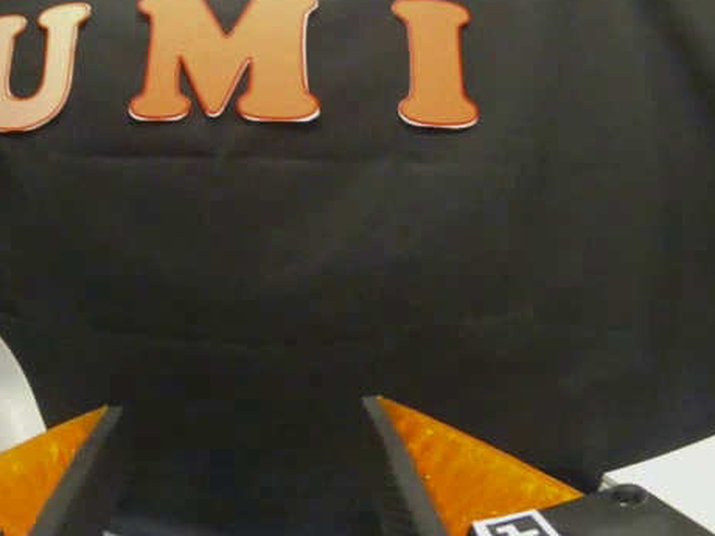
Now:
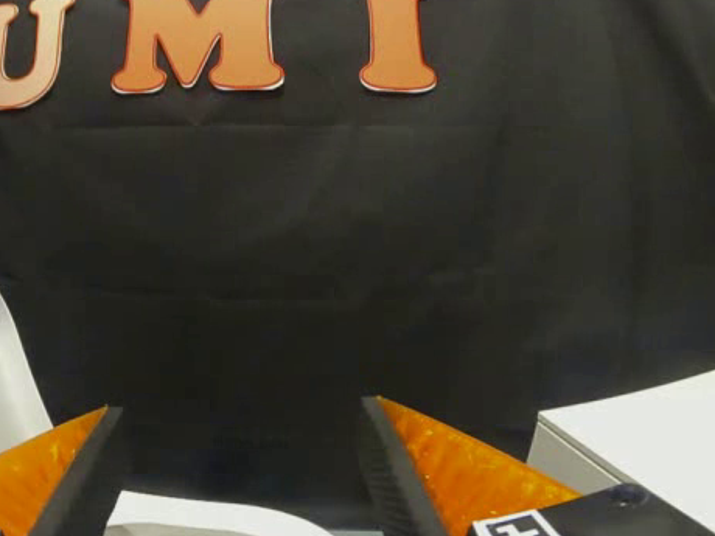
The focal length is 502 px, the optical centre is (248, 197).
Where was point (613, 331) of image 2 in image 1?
[641, 373]
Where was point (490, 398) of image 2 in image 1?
[518, 444]
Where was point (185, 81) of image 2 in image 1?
[211, 109]
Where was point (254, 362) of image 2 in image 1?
[275, 411]
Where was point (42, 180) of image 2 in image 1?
[47, 210]
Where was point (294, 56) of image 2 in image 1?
[330, 86]
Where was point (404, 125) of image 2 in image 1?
[443, 163]
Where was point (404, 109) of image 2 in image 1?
[444, 146]
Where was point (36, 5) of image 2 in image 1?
[46, 17]
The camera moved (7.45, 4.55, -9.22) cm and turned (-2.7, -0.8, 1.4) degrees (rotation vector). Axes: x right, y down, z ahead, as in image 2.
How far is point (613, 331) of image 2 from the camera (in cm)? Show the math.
In image 1: (641, 373)
Lens distortion: too large to triangulate
Estimated depth ≈ 93.6 cm
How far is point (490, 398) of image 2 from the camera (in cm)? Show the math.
In image 1: (518, 444)
Lens distortion: too large to triangulate
Estimated depth ≈ 102.3 cm
